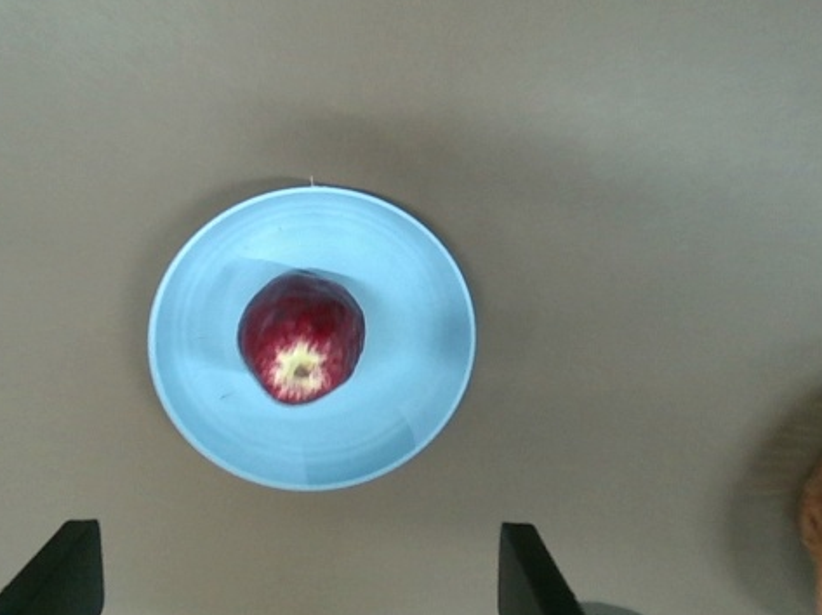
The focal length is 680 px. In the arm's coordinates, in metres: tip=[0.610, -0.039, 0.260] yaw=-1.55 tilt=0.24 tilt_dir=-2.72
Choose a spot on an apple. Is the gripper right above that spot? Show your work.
Apple: at (303, 334)
Where the gripper would land: (286, 321)
Gap right in the picture: about 0.008 m
Gap up in the picture: about -0.006 m
Picture right, in the arm's axes = (cos(yaw), sin(yaw)) = (cos(-1.55), sin(-1.55)) = (0.021, -1.000)
Picture up, in the arm's axes = (-sin(yaw), cos(yaw)) = (1.000, 0.021)
Move = gap right * picture right + gap up * picture up = 0.008 * (0.021, -1.000) + (-0.006) * (1.000, 0.021) = (-0.006, -0.008) m
Target = tip + move = (0.610, -0.039) + (-0.006, -0.008) = (0.604, -0.047) m
Length of the move = sqrt((-0.006)^2 + (-0.008)^2) = 0.010 m
Lined up (within 0.02 m)? 0.010 < 0.02, so yes
